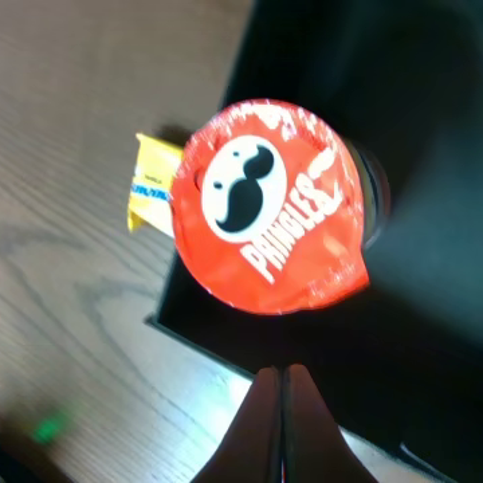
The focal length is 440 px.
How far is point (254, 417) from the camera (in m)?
0.071
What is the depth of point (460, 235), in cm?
21.9
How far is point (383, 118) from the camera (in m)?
0.225
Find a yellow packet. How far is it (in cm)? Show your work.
Pixel: (160, 154)
Edges: (150, 223), (159, 140)
Apparent size = √((159 - 150)² + (223 - 140)²) = 83 px
Real size ≈ 4.8 cm
Depth = focal length · real size / apparent size = 440 · 4.8 / 83 = 25.4 cm
